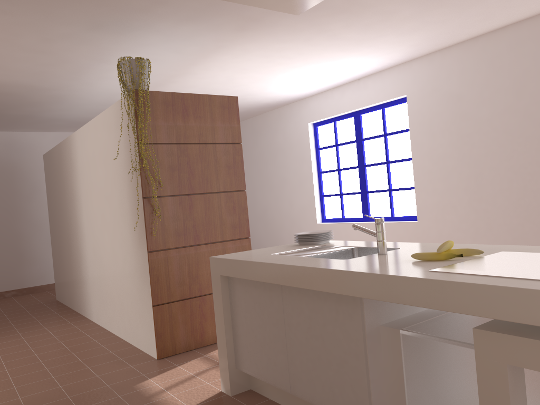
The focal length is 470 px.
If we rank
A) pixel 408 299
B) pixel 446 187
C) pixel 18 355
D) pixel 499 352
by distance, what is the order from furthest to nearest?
pixel 446 187
pixel 18 355
pixel 408 299
pixel 499 352

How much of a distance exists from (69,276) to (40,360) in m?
2.06

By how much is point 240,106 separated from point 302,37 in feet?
9.15

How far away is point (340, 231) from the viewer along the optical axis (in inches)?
248

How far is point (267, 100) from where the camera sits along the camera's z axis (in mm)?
6561

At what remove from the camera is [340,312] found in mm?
1946

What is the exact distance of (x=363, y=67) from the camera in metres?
5.29

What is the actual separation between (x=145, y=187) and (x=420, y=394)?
2397 mm

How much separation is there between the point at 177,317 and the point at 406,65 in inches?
145

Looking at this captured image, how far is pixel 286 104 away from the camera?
698 centimetres

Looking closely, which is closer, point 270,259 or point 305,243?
point 270,259

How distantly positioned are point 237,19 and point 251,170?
4432 mm

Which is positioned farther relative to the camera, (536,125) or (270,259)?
(536,125)

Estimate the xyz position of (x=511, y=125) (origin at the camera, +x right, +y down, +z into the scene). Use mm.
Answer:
(2241, -711, 4334)

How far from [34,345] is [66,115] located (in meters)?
3.37

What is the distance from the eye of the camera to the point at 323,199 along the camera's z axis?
6679 mm

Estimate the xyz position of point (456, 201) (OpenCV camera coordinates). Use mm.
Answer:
(1939, -8, 4850)

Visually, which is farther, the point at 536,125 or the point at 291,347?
the point at 536,125

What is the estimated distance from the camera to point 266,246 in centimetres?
774

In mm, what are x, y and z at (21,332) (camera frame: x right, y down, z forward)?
(-2493, 1306, 4699)

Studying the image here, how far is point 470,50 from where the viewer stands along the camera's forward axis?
4607 mm

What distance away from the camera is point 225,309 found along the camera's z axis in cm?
269

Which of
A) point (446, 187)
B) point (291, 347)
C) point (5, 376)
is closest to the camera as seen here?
point (291, 347)
